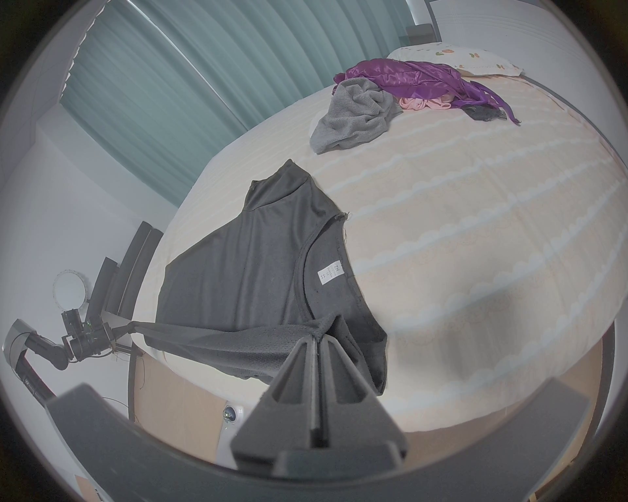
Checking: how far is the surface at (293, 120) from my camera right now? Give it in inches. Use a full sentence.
In camera coordinates, the surface at (293, 120) has a depth of 25.0 in.
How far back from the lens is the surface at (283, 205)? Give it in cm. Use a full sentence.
From the lens, the surface at (283, 205) is about 32.3 cm away.
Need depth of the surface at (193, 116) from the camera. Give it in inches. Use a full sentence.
The z-distance from the camera to the surface at (193, 116) is 44.8 in.
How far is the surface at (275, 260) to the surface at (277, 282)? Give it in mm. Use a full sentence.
The vector from the surface at (275, 260) to the surface at (277, 282) has a length of 39 mm.
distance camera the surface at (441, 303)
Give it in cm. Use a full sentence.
The estimated depth of the surface at (441, 303) from the camera is 13.8 cm.
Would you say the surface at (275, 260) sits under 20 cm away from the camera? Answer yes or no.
no
